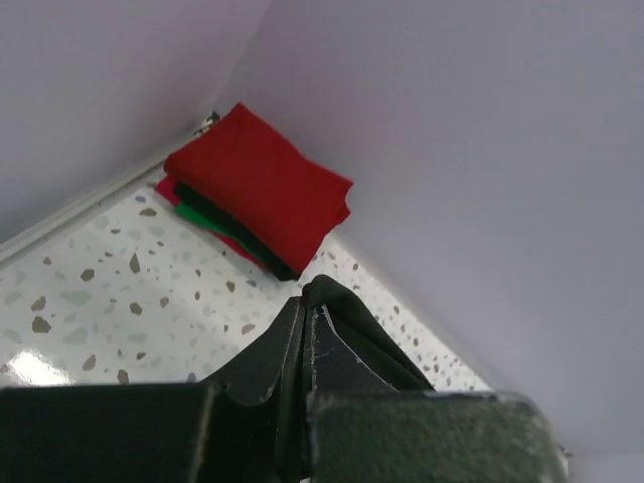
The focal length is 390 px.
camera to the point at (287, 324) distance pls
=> 0.115 m from the camera.
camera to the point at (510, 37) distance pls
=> 0.514 m from the camera.
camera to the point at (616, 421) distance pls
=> 0.842 m from the camera.
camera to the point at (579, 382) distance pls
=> 0.820 m from the camera.
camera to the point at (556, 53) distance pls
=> 0.504 m from the camera.
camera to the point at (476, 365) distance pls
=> 0.894 m from the camera.
